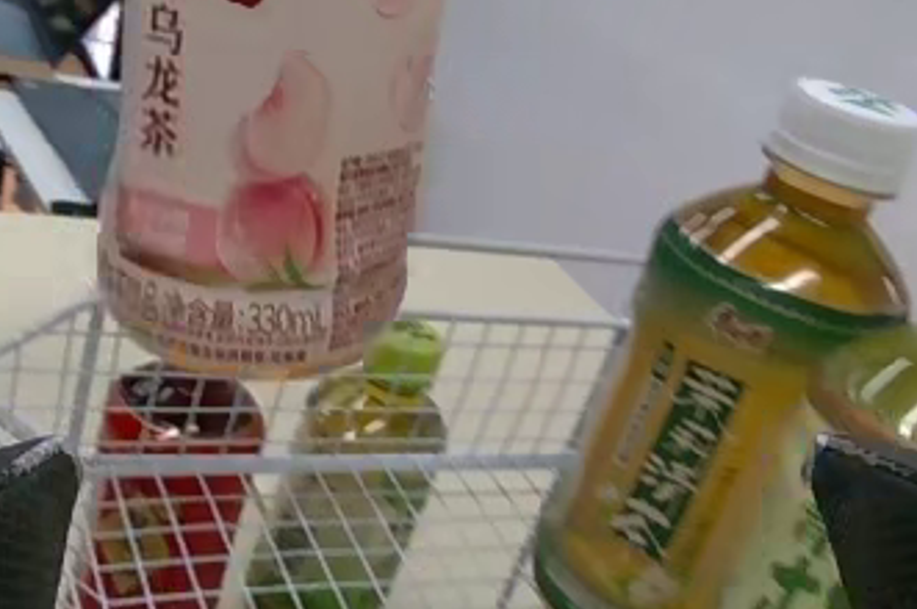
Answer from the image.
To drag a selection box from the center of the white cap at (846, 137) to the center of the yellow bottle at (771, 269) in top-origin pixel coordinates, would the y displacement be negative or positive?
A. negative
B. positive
B
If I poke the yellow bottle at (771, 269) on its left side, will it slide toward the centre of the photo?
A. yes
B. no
B
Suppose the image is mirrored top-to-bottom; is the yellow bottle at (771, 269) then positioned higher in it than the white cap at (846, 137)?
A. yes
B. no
A
